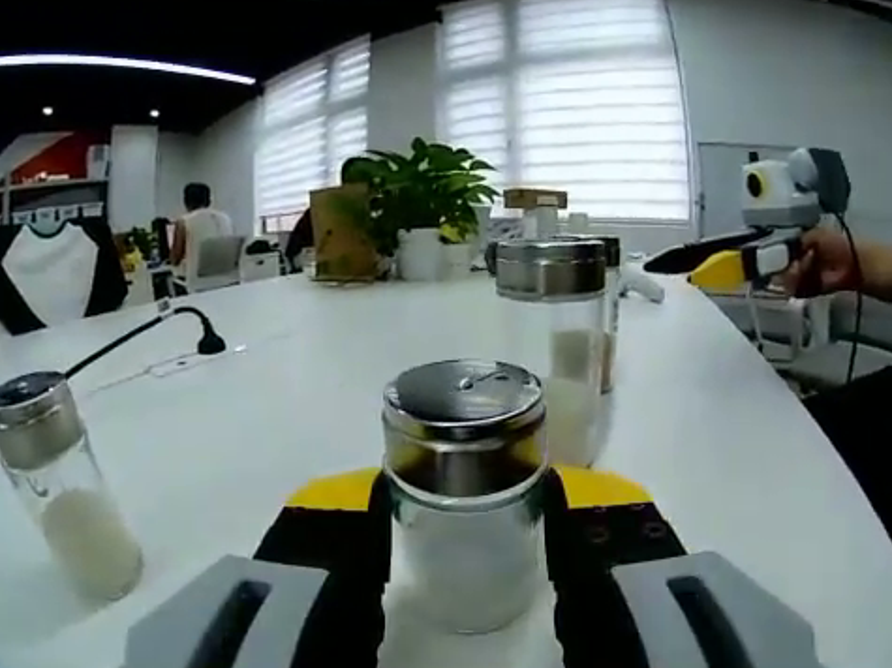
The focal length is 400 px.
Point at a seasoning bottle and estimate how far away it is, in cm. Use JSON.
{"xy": [464, 460], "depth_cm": 8.6}
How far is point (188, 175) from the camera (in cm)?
412.5
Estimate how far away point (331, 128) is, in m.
3.168
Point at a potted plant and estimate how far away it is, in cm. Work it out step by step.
Position in the image: (427, 190)
Opposite edges: (367, 232), (484, 177)
Apparent size = sqrt((484 - 367)**2 + (232 - 177)**2) = 129 px
True size ~ 31.5 cm
Depth = focal length * true size / apparent size = 400 * 31.5 / 129 = 97.7 cm
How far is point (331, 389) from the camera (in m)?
0.311
